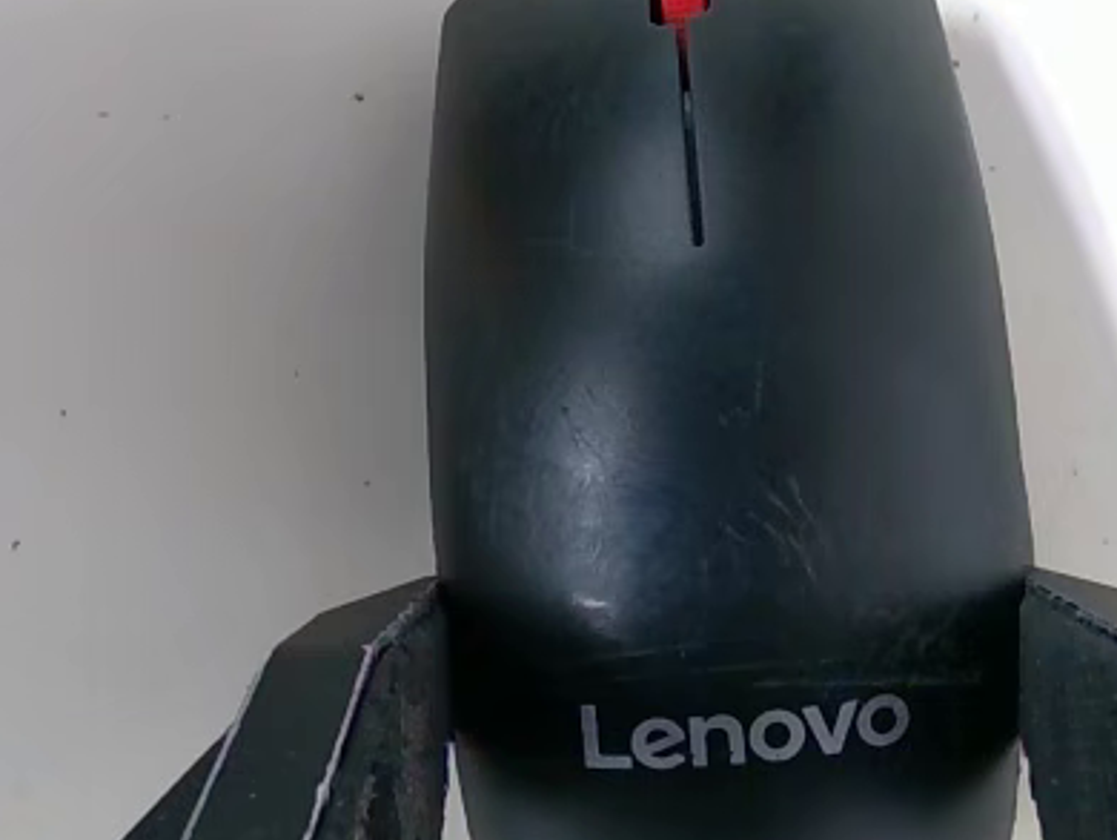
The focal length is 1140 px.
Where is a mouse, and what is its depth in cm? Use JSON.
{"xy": [734, 508], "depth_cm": 8.9}
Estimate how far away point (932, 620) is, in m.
0.09
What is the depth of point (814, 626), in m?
0.09
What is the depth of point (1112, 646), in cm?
7.6
